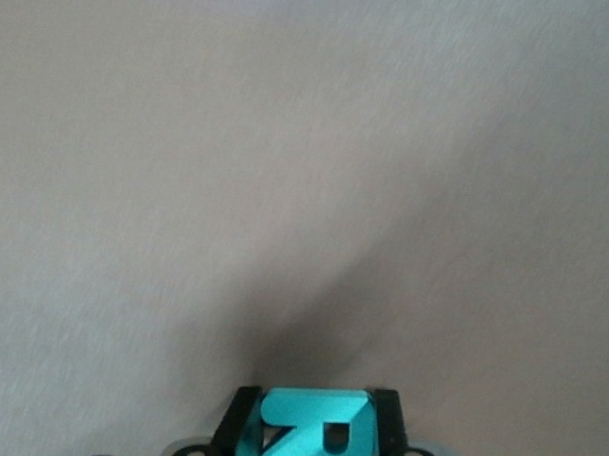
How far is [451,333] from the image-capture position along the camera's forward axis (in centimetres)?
15.9

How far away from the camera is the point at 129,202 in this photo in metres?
0.16

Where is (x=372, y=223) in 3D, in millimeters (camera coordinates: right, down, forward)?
(21, -1, 156)

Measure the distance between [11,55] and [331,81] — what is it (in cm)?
9.1

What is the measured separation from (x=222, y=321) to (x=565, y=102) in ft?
0.41

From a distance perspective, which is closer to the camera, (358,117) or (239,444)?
(239,444)

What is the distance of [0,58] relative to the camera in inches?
6.06

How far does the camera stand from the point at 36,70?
15.4 cm

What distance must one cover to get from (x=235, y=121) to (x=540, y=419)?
13.6 cm

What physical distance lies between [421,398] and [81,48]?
0.481 feet

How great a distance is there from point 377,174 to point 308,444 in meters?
0.08

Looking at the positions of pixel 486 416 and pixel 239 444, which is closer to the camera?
pixel 239 444

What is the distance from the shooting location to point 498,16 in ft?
0.50

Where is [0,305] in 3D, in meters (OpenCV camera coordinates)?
(-0.090, 0.023, 0.159)

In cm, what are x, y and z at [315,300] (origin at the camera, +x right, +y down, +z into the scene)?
(0.4, 2.2, 15.8)

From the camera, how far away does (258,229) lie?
157 mm

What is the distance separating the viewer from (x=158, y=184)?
15.6 cm

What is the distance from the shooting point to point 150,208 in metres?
0.16

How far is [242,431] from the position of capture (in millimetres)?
134

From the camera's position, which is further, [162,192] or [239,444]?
[162,192]

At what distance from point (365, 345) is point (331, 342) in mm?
11
